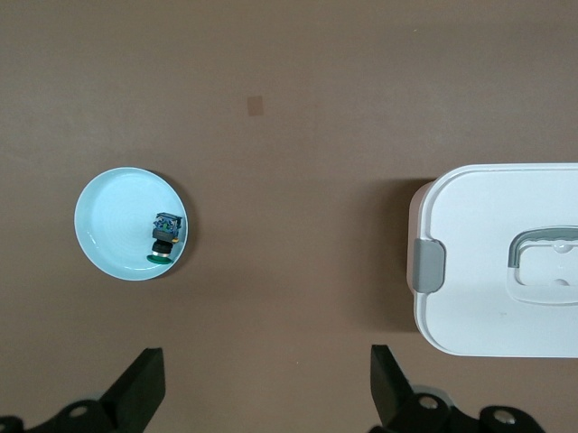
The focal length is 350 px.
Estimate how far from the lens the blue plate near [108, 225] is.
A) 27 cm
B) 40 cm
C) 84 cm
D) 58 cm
D)
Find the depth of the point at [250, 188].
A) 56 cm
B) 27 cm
A)
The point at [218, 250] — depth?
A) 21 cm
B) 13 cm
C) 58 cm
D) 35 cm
C)
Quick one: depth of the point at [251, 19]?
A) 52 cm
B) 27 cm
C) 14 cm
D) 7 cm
A)
